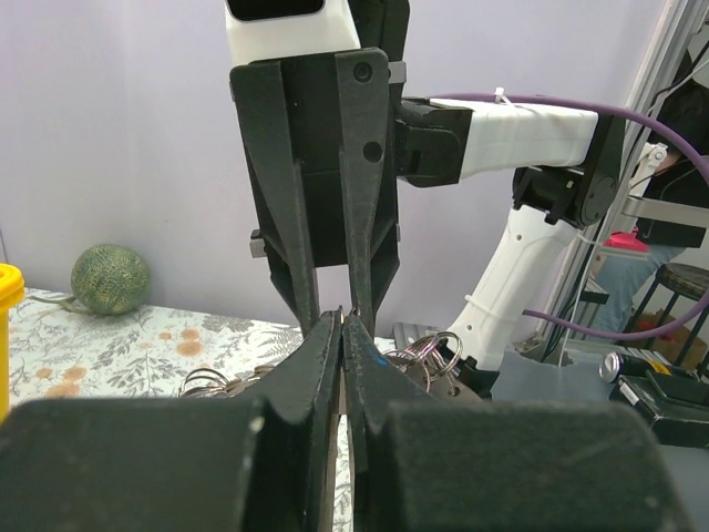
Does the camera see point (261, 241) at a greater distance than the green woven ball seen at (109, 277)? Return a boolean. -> False
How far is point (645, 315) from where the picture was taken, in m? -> 2.113
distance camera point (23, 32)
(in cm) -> 65.4
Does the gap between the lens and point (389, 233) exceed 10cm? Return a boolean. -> True
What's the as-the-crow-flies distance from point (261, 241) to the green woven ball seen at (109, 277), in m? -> 0.572
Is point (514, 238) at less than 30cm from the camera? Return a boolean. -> False
